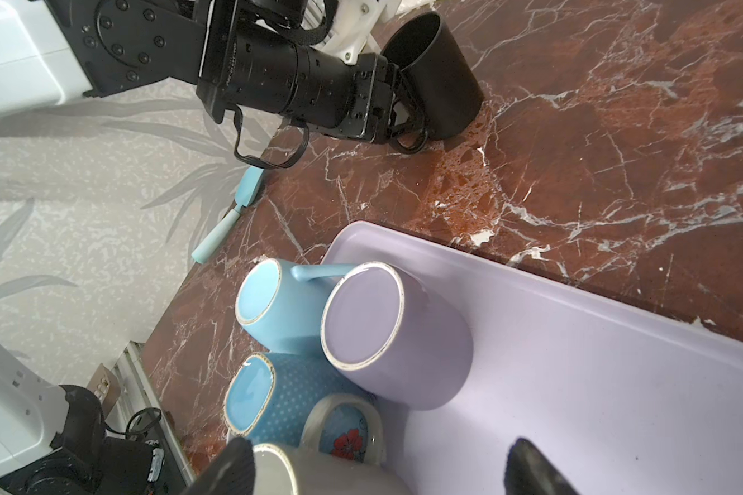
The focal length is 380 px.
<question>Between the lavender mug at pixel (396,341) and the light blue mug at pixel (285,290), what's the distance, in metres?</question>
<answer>0.114 metres.</answer>
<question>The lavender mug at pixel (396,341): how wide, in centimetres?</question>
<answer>7.5 centimetres.</answer>
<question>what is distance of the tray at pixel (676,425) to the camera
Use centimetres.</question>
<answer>20.1 centimetres.</answer>
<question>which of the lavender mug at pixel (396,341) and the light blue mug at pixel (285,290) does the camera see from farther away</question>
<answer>The light blue mug.</answer>
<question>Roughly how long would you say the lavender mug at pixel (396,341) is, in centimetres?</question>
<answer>11.5 centimetres.</answer>
